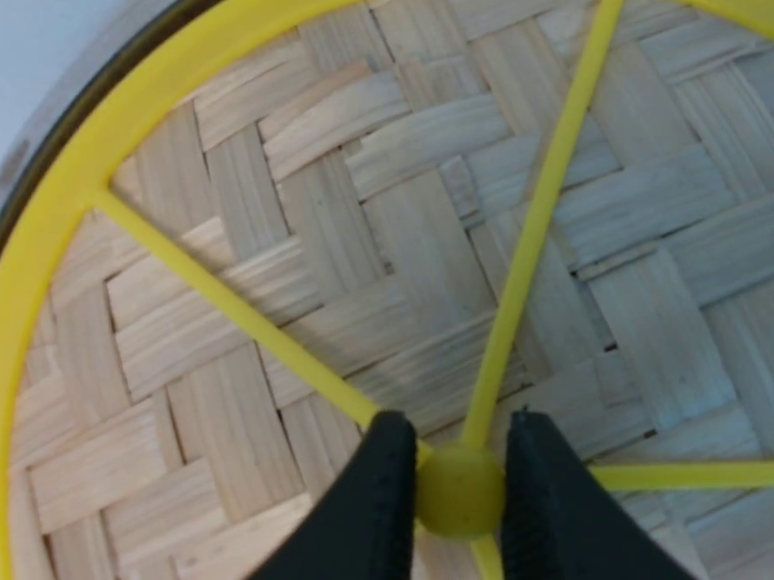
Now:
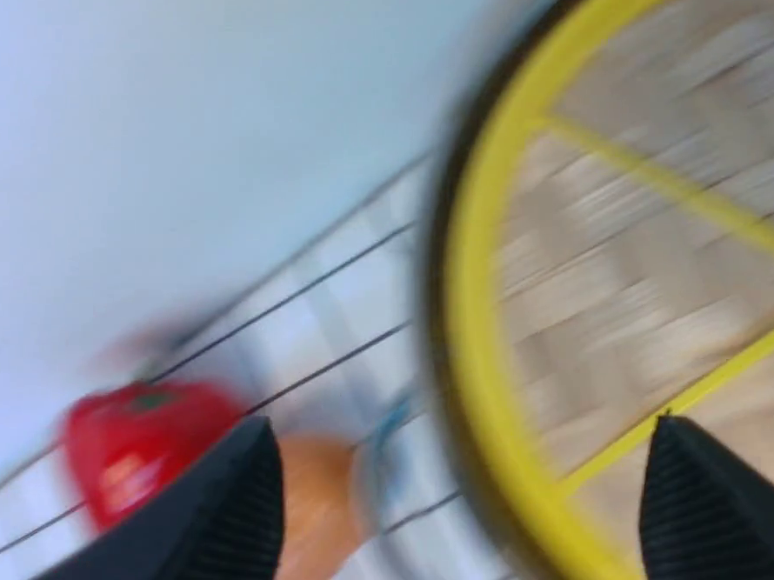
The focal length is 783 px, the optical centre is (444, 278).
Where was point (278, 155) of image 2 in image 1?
out of view
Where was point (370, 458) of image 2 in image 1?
out of view
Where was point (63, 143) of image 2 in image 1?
out of view
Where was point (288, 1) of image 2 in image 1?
out of view
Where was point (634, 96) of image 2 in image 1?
[216, 175]
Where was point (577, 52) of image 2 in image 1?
[147, 104]
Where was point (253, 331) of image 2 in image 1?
out of view
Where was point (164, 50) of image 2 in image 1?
out of view
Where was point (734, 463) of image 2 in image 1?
on the gripper
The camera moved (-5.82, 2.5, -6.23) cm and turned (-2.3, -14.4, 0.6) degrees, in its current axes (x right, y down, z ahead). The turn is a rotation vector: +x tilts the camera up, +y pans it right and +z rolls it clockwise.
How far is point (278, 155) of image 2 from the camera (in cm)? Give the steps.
In image 1: out of view, so can't triangulate
Depth: about 28.3 cm
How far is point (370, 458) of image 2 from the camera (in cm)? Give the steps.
In image 1: out of view, so can't triangulate
Depth: about 33.9 cm
